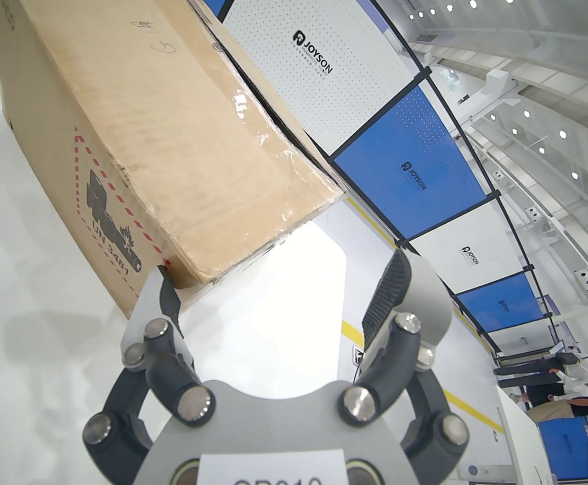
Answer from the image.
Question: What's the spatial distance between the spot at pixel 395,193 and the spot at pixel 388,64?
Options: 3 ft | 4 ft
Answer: 4 ft

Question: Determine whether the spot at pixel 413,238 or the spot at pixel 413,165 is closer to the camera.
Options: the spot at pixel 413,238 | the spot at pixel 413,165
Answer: the spot at pixel 413,165

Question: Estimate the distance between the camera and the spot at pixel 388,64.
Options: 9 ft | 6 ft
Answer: 6 ft

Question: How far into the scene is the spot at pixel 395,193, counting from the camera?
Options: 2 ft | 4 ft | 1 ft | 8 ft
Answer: 8 ft

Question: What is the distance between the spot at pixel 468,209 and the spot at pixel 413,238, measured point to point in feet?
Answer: 2 ft

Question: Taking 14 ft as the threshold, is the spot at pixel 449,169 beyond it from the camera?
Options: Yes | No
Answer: No

